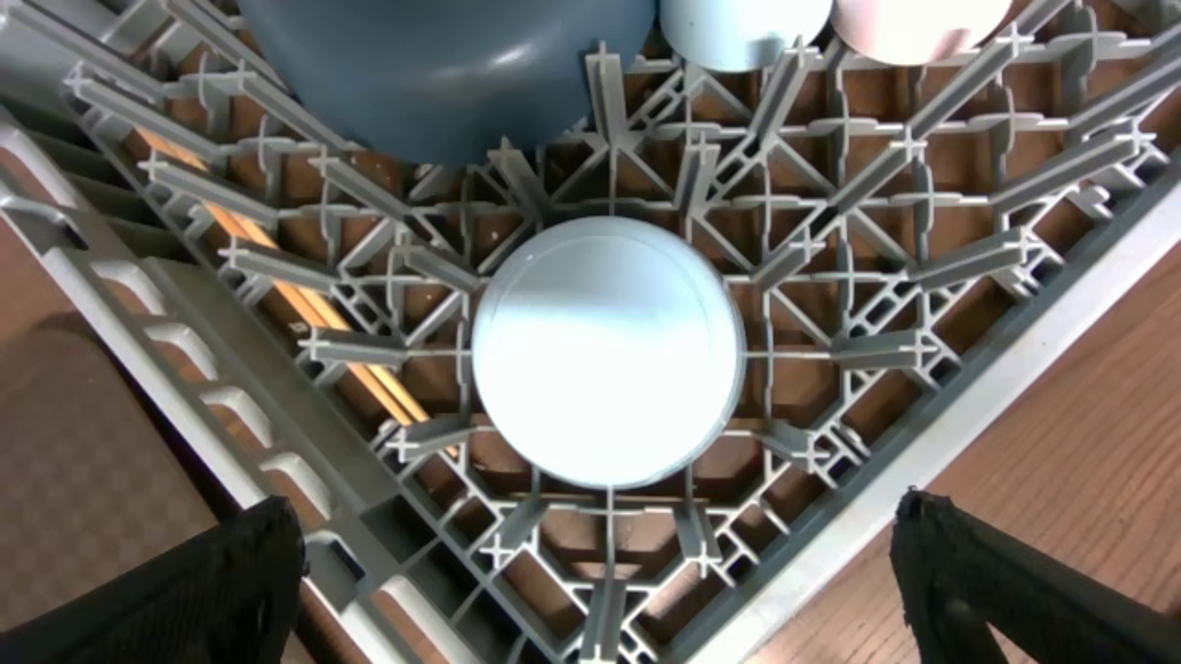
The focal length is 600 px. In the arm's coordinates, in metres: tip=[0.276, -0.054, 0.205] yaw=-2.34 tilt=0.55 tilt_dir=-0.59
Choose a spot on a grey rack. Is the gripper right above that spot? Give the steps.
Grey rack: at (113, 237)
Where the gripper would land: (624, 462)
Error right in the picture: about -0.242 m
Error up in the picture: about 0.097 m
Picture right, in the arm's axes = (cos(yaw), sin(yaw)) = (cos(-2.34), sin(-2.34)) = (-0.696, -0.718)
Picture up, in the arm's axes = (-sin(yaw), cos(yaw)) = (0.718, -0.696)
Move = error right * picture right + error up * picture up = -0.242 * (-0.696, -0.718) + 0.097 * (0.718, -0.696) = (0.238, 0.106) m
Goal = tip + move = (0.276, -0.054) + (0.238, 0.106) = (0.514, 0.052) m
Length of the move = sqrt(0.238^2 + 0.106^2) = 0.261 m
Lined up (within 0.02 m)? 0.261 >= 0.02, so no
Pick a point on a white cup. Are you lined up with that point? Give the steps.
White cup: at (731, 35)
Where the gripper would land: (624, 462)
Error right in the picture: about 0.044 m
Error up in the picture: about 0.175 m
Picture right, in the arm's axes = (cos(yaw), sin(yaw)) = (cos(-2.34), sin(-2.34)) = (-0.696, -0.718)
Picture up, in the arm's axes = (-sin(yaw), cos(yaw)) = (0.718, -0.696)
Move = error right * picture right + error up * picture up = 0.044 * (-0.696, -0.718) + 0.175 * (0.718, -0.696) = (0.095, -0.153) m
Goal = tip + move = (0.276, -0.054) + (0.095, -0.153) = (0.371, -0.207) m
Length of the move = sqrt(0.095^2 + (-0.153)^2) = 0.180 m
Lined up (within 0.02 m)? 0.180 >= 0.02, so no
